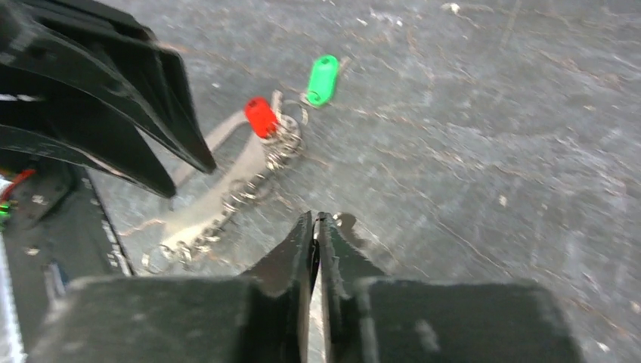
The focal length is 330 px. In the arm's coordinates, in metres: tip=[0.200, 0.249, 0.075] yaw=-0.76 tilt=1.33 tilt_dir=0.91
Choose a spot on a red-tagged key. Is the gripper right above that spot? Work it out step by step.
Red-tagged key: at (259, 113)
Going straight down, the gripper lands at: (353, 250)
Offset right in the image ≈ -0.075 m
Offset up in the image ≈ 0.120 m
Image right, in the arm's axes = (cos(yaw), sin(yaw)) = (cos(-0.76), sin(-0.76)) = (0.725, -0.689)
Image up, in the arm's axes = (-sin(yaw), cos(yaw)) = (0.689, 0.725)
Move = offset right × image right + offset up × image up = -0.075 × (0.725, -0.689) + 0.120 × (0.689, 0.725) = (0.028, 0.139) m
New position = tip + move = (0.200, 0.249) + (0.028, 0.139) = (0.228, 0.388) m
Distance to move = √(0.028² + 0.139²) = 0.142 m
Lined up (within 0.02 m)? 0.142 ≥ 0.02, so no
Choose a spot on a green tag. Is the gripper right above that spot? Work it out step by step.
Green tag: at (323, 76)
Going straight down, the gripper lands at: (353, 250)
Offset right in the image ≈ -0.017 m
Offset up in the image ≈ 0.141 m
Image right, in the arm's axes = (cos(yaw), sin(yaw)) = (cos(-0.76), sin(-0.76)) = (0.725, -0.689)
Image up, in the arm's axes = (-sin(yaw), cos(yaw)) = (0.689, 0.725)
Move = offset right × image right + offset up × image up = -0.017 × (0.725, -0.689) + 0.141 × (0.689, 0.725) = (0.085, 0.114) m
New position = tip + move = (0.200, 0.249) + (0.085, 0.114) = (0.285, 0.363) m
Distance to move = √(0.085² + 0.114²) = 0.142 m
Lined up (within 0.02 m)? 0.142 ≥ 0.02, so no
